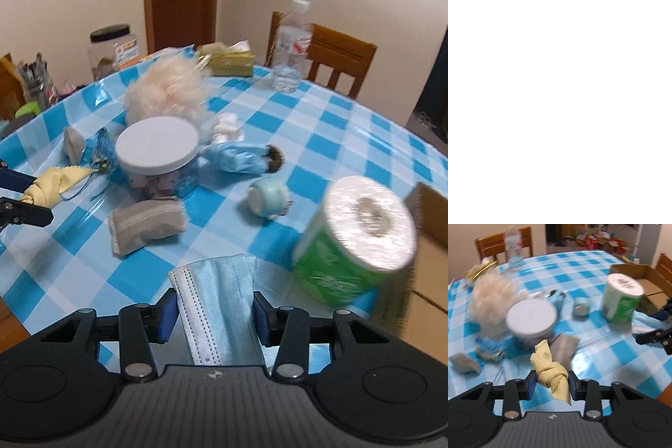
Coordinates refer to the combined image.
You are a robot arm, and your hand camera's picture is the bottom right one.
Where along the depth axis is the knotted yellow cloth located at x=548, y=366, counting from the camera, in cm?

Around 14.9 cm.

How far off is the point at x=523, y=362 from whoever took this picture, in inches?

It's about 11.1 in away.

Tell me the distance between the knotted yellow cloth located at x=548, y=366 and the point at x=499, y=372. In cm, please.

16.9 cm or so.

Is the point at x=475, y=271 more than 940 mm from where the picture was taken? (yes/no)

No

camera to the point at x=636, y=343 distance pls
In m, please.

I'd say 0.322 m.

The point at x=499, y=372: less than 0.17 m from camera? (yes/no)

No

